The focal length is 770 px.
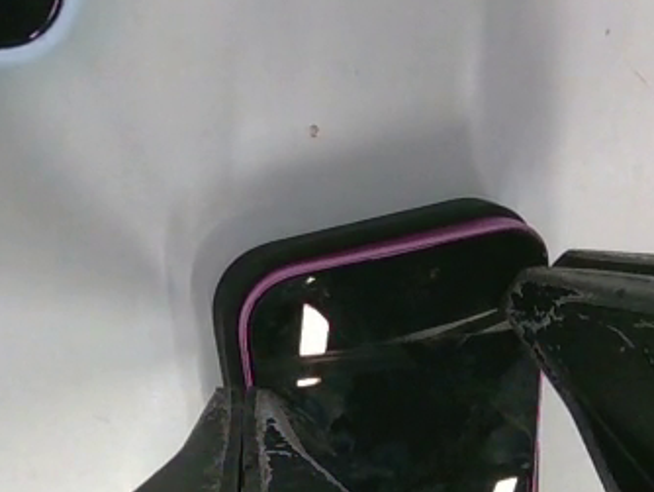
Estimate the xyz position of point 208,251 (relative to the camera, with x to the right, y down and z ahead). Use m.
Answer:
(-0.025, 0.001, 0.160)

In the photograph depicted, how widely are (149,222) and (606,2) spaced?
117 mm

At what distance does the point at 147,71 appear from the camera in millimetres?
145

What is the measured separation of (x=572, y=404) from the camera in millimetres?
162

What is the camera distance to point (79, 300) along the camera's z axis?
0.490 ft

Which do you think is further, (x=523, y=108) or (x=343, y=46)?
(x=523, y=108)

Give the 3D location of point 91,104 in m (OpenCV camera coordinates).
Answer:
(-0.044, -0.026, 0.142)

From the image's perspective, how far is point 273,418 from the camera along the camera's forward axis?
12.5 cm

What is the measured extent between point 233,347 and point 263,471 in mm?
59

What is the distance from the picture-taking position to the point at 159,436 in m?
0.16

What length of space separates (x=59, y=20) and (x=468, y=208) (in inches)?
3.77

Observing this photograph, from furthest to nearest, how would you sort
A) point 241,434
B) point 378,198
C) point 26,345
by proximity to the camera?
1. point 378,198
2. point 26,345
3. point 241,434

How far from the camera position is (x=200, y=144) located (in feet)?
0.50

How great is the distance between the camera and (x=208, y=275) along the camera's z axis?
161 mm

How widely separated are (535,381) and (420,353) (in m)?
0.04

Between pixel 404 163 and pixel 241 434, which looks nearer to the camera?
pixel 241 434

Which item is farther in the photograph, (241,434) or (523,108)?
(523,108)

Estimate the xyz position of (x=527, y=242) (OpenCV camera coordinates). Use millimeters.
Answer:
(44, -1, 175)

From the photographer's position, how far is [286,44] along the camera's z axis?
156 mm

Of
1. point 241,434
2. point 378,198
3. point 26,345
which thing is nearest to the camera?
point 241,434

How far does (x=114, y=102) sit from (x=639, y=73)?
0.422ft

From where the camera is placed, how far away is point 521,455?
0.19m
